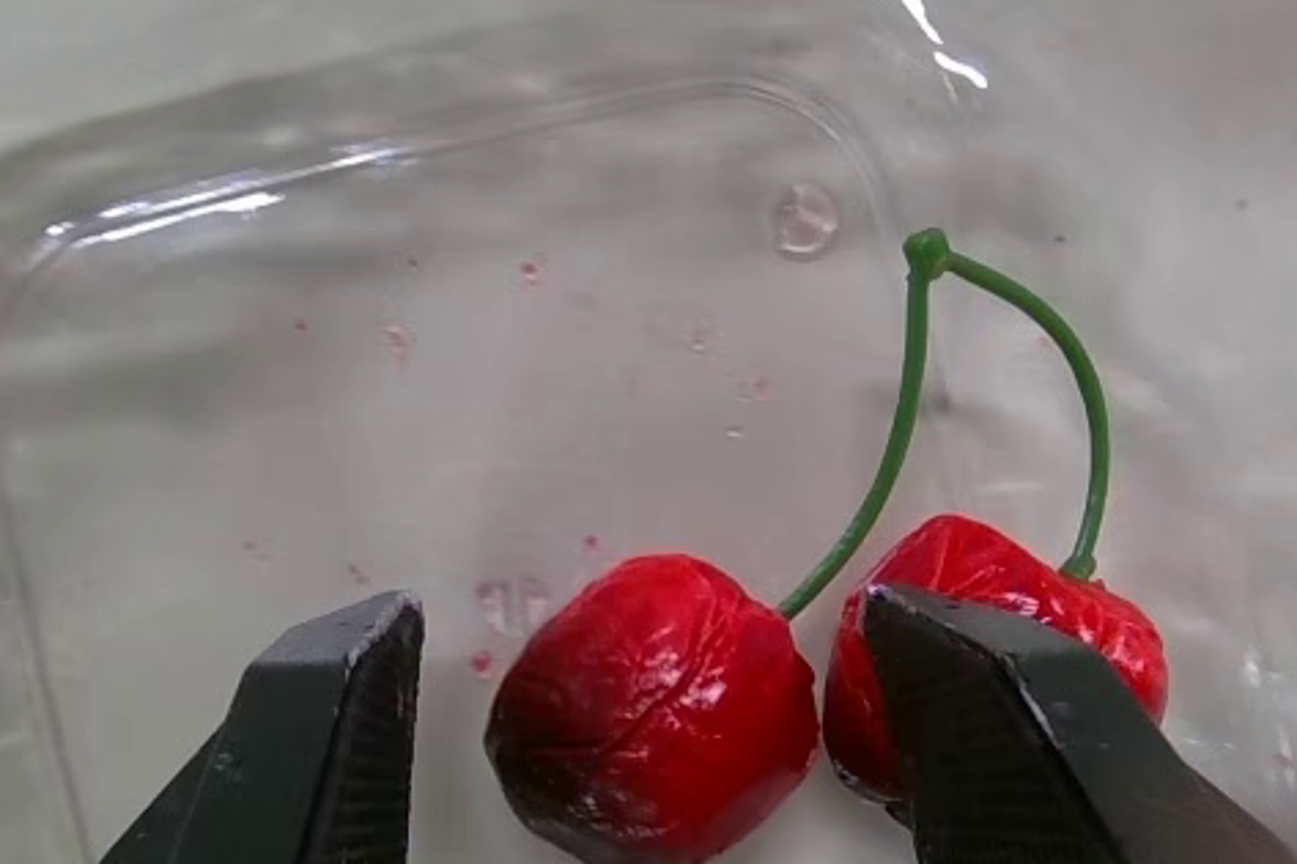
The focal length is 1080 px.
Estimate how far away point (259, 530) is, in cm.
11.5
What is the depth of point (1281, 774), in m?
0.115
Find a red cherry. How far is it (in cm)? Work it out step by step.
Pixel: (653, 714)
Edge pixels: (540, 836), (767, 609)
Apparent size = sqrt((767 - 540)^2 + (836 - 609)^2) = 321 px
Physical size ≈ 3.2 cm
Distance = focal length * physical size / apparent size = 1080 * 3.2 / 321 = 10.8 cm
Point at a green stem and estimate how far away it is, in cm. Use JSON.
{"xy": [928, 253], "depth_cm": 11.9}
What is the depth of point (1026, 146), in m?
0.119
